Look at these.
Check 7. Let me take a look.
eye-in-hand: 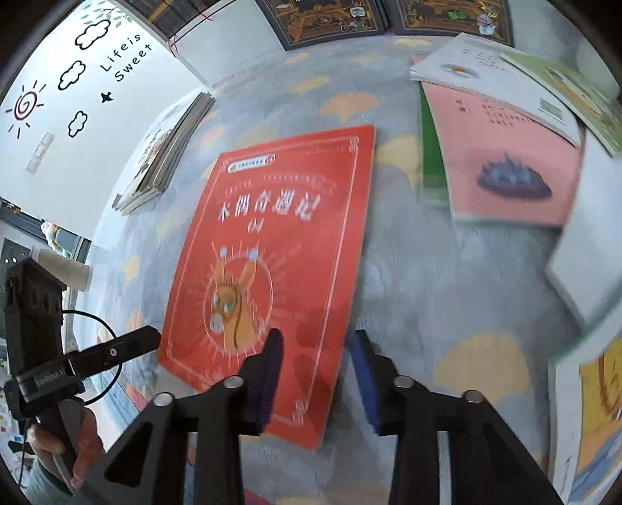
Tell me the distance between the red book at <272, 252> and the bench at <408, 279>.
0.088 metres
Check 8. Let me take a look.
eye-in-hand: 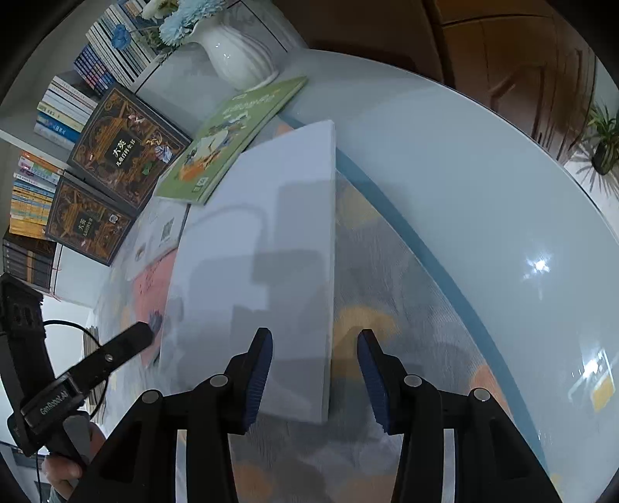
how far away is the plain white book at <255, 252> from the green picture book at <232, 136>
0.187 metres
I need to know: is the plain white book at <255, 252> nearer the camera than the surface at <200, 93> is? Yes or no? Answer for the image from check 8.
Yes
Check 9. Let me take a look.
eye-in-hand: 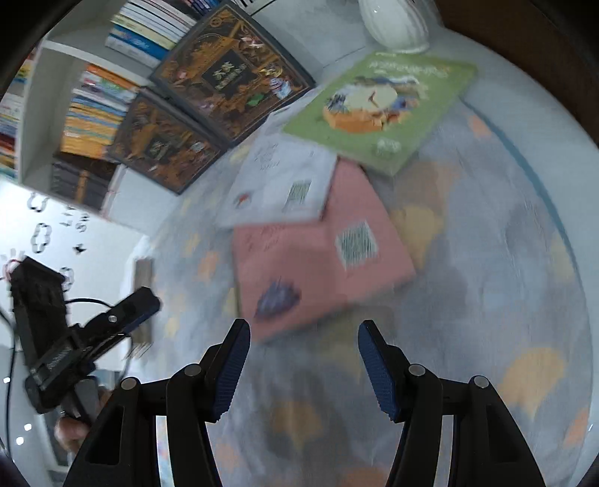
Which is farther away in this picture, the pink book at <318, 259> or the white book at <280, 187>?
The white book
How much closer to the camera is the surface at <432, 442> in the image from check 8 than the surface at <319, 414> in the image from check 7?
0.071 metres
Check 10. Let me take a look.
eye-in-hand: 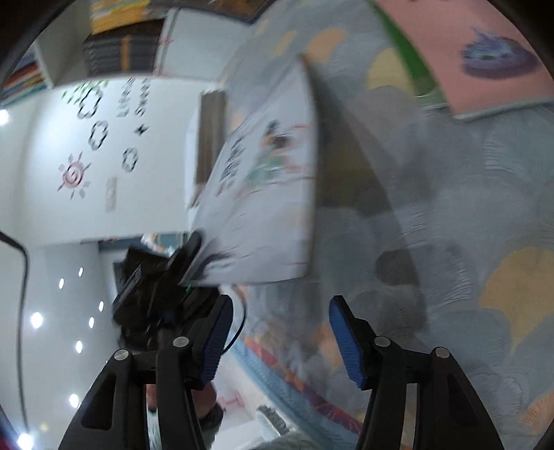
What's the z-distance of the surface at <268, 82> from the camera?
0.203 metres
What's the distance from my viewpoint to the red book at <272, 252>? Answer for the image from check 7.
0.159 metres
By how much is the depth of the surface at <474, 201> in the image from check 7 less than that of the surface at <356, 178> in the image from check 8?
0.053 metres
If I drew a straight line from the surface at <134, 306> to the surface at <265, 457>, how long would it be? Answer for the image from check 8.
0.305 metres
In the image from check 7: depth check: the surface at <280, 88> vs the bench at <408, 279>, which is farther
The surface at <280, 88>
